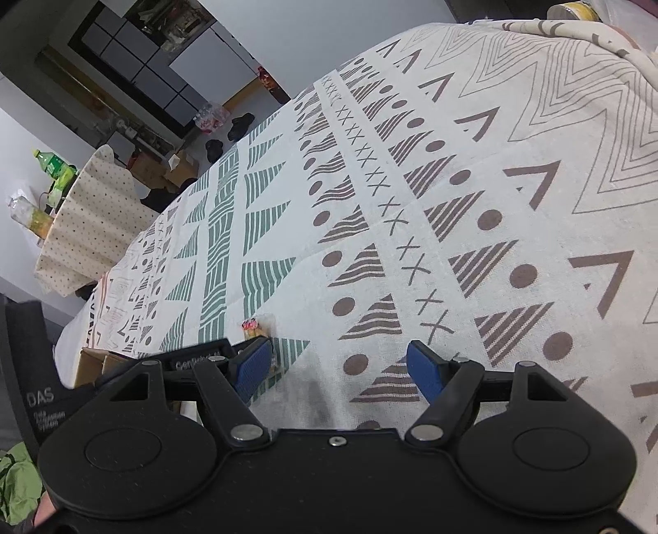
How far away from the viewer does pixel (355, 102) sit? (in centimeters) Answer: 34.2
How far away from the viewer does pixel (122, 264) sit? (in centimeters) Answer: 66.6
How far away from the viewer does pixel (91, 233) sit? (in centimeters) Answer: 75.0
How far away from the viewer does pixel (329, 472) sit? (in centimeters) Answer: 4.6
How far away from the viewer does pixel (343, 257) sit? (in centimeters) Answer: 24.7
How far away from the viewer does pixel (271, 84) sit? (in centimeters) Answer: 154.1
